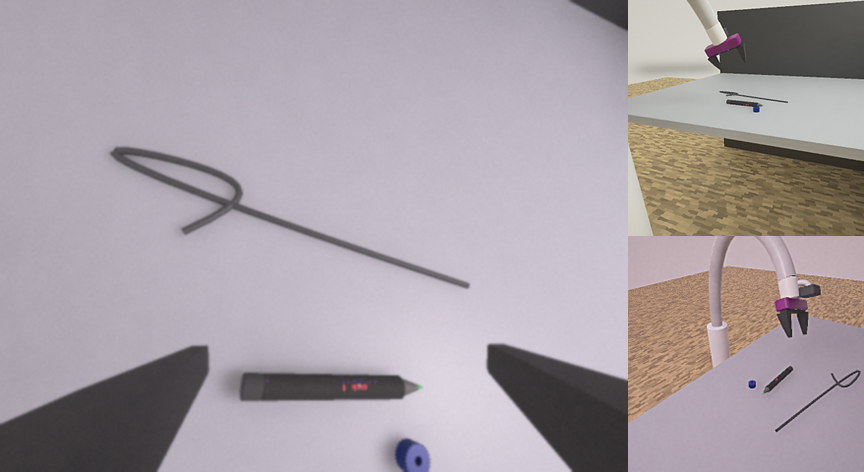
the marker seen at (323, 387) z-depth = 20 cm.
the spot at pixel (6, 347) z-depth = 17 cm.
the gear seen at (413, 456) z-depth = 20 cm.
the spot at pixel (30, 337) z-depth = 17 cm.
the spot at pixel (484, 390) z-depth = 26 cm.
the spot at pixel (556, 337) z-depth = 31 cm.
